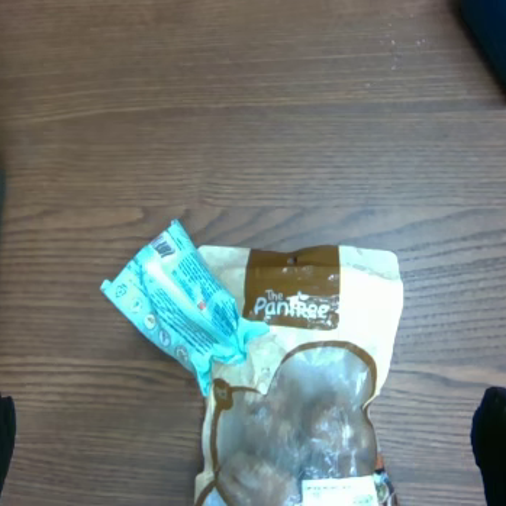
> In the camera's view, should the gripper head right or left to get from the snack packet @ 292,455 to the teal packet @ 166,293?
left
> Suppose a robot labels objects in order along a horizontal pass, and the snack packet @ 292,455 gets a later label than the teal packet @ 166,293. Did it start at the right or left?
left
